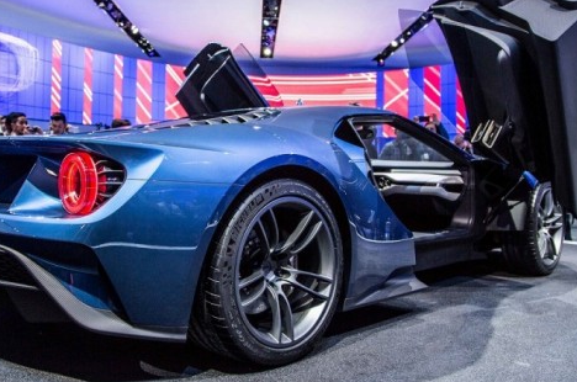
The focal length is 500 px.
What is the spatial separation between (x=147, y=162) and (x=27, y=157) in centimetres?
55

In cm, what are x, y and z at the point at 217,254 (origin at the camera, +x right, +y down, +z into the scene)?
(-25, 22, 179)

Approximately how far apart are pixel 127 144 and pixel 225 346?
2.66ft

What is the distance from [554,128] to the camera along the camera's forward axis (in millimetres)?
3142

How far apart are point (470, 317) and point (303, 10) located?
10610 mm

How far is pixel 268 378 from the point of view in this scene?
1.90 metres

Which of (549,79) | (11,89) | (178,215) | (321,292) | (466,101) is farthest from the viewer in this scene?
(11,89)

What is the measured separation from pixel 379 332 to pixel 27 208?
5.44 feet

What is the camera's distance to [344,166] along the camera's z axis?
7.50 feet

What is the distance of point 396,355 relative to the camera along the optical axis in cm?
218

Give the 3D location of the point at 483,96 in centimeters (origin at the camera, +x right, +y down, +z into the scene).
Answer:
(129, -63, 342)

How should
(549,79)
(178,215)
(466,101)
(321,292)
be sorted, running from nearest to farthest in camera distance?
(178,215), (321,292), (549,79), (466,101)

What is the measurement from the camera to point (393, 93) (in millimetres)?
17922

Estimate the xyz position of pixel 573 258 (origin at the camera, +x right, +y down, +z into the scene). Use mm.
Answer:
(2570, 594, 4843)

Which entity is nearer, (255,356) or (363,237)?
(255,356)

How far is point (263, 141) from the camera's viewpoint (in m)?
2.00

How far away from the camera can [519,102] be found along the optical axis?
319 cm

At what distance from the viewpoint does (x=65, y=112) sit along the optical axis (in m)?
14.1

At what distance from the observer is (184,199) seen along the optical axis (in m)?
1.69

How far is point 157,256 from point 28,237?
1.35ft

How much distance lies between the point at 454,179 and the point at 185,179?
93.7 inches

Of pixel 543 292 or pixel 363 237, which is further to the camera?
pixel 543 292

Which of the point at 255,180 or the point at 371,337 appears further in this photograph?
the point at 371,337
